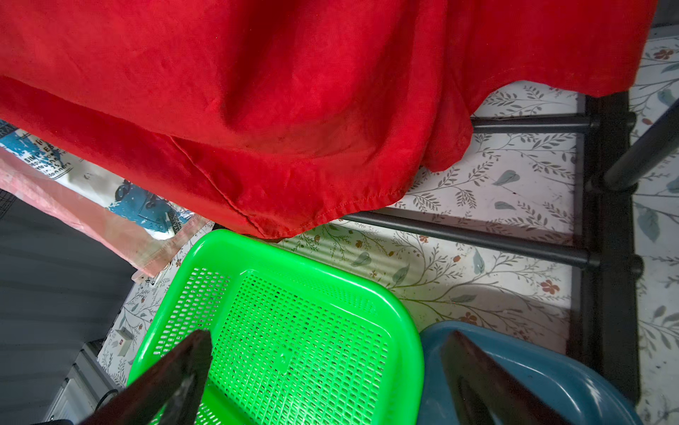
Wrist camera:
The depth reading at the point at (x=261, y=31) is 0.123 metres.
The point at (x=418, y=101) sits 0.217 metres from the camera.
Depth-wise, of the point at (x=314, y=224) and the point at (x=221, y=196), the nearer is the point at (x=221, y=196).
